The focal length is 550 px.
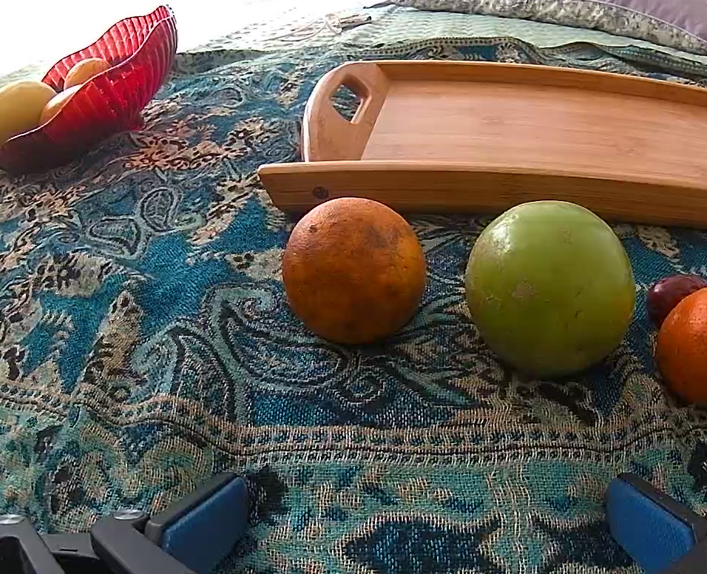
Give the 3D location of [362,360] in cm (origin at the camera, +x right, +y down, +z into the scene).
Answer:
(0.3, 2.5, 18.6)

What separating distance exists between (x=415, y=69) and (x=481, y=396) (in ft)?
1.213

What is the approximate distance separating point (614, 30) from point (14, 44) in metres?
1.415

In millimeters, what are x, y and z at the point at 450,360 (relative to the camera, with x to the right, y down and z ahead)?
(32, 24, 181)

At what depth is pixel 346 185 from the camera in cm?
26.8

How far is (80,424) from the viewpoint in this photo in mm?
159

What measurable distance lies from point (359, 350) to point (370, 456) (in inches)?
1.84

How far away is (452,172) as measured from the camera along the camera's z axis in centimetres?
25.4

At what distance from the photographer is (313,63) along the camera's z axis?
0.591 metres

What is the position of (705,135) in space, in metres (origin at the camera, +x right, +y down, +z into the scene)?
(0.263, -0.125, 0.352)

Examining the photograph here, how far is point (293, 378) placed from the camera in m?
0.183

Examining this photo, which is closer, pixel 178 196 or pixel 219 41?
pixel 178 196

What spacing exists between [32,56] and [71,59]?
102.9 cm

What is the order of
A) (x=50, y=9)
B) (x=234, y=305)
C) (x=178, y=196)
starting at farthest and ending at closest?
(x=50, y=9)
(x=178, y=196)
(x=234, y=305)

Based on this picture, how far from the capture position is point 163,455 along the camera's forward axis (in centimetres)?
15.3

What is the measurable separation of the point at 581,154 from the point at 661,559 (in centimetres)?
27.4

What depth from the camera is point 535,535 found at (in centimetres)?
12.4

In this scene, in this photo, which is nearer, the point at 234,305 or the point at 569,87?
the point at 234,305

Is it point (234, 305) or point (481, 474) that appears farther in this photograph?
point (234, 305)

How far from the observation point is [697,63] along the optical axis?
0.515 meters

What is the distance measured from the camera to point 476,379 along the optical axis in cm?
17.2

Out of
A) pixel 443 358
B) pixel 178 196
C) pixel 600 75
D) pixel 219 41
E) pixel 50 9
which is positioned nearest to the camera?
pixel 443 358
